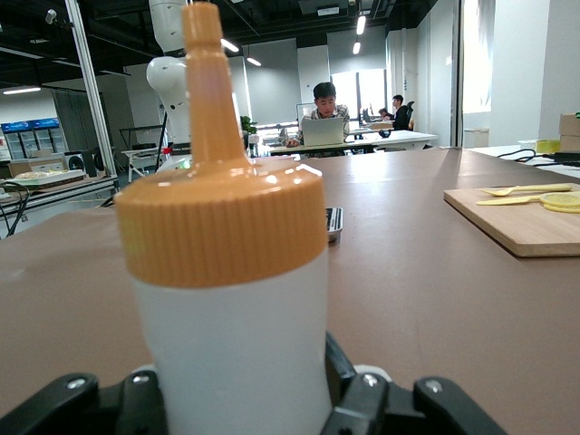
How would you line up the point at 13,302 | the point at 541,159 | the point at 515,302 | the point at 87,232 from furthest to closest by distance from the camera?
the point at 541,159 → the point at 87,232 → the point at 13,302 → the point at 515,302

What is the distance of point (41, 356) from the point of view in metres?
0.291

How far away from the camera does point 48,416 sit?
9.5 centimetres

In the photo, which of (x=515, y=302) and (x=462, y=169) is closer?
(x=515, y=302)

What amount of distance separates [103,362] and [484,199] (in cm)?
59.8

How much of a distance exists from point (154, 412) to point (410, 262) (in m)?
0.367

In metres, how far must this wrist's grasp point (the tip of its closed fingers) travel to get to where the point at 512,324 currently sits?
0.220

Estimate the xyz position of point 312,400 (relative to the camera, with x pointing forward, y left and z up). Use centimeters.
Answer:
(10.2, -0.6, -5.3)

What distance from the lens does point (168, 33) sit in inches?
39.63

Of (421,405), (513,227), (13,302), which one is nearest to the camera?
(421,405)

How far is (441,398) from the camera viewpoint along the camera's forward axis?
0.103 m

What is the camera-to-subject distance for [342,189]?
2.911 feet

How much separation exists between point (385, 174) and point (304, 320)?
1.027m

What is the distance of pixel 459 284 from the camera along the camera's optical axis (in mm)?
352

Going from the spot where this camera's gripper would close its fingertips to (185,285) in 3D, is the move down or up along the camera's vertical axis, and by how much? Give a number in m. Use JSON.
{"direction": "up", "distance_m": 0.044}

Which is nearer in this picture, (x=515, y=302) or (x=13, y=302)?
(x=515, y=302)

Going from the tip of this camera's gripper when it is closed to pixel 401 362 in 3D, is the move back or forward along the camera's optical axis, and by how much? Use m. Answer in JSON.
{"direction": "forward", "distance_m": 0.082}

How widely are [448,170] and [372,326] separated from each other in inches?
34.47

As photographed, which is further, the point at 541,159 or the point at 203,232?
the point at 541,159

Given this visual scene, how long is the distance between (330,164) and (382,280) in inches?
43.19

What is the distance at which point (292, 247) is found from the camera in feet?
0.285

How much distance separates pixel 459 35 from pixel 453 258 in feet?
4.832

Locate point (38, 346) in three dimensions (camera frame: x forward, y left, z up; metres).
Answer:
(0.307, 0.224, -0.113)

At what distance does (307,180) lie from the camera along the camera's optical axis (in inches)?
3.58

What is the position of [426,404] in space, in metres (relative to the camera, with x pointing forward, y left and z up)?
(0.100, -0.038, -0.053)

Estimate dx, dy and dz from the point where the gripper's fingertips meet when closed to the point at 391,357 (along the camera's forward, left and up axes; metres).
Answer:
(0.089, -0.082, -0.040)

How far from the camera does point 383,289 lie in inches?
14.01
